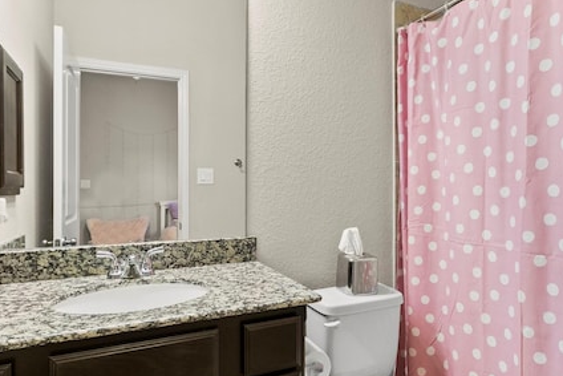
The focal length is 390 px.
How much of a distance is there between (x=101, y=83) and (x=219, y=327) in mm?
969

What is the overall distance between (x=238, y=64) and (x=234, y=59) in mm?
26

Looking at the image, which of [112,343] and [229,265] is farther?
[229,265]

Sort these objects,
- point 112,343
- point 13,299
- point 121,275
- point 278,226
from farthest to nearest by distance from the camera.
point 278,226
point 121,275
point 13,299
point 112,343

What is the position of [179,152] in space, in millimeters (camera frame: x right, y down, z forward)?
(-393, -141, 1541)

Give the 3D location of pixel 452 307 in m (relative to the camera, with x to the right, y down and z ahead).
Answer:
(0.73, 0.51, 1.63)

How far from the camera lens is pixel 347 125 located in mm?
1833

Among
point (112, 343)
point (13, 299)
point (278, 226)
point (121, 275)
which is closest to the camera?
point (112, 343)

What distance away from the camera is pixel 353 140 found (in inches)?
72.9

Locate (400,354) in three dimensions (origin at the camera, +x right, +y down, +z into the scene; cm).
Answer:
(59, 82, 190)

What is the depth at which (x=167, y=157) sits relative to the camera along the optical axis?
5.00ft

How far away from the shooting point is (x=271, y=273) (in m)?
1.43

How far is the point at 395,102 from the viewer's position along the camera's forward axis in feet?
6.35

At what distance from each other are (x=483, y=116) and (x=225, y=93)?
1.03 metres

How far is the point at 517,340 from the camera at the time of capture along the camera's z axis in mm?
1339

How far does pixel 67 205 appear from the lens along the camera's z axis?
141 cm

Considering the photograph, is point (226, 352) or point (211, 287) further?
point (211, 287)

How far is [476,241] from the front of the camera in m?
1.52

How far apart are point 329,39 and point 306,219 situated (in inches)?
33.2

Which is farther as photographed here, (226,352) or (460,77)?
(460,77)

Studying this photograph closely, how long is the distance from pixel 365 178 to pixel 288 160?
0.42 m

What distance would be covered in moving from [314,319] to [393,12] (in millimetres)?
1517

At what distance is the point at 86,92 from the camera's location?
142cm
